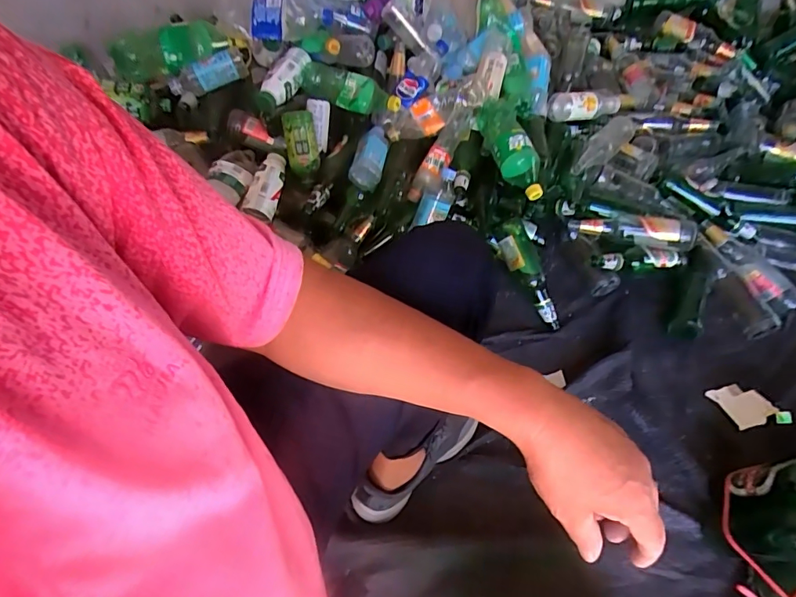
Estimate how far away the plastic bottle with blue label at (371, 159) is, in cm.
98.6
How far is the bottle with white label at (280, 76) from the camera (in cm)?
99.6
